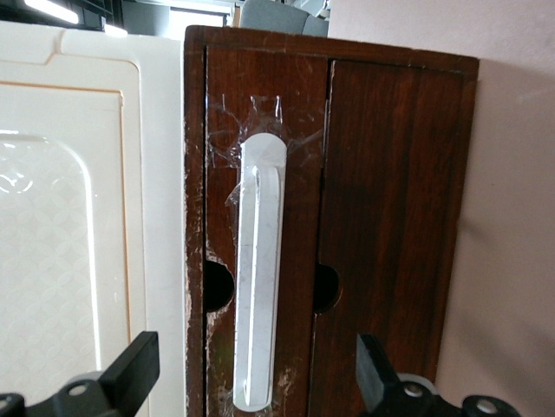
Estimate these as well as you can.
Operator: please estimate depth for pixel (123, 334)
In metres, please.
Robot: 0.246 m
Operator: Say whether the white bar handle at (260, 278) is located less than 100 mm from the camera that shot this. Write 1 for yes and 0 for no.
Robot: 0
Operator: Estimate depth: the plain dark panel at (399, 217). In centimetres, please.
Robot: 25.4 cm
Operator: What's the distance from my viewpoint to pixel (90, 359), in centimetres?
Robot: 24.7 cm
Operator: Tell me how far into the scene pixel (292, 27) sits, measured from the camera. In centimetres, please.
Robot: 145.1 cm
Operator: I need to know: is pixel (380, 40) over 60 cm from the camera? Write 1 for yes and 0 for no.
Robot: 0
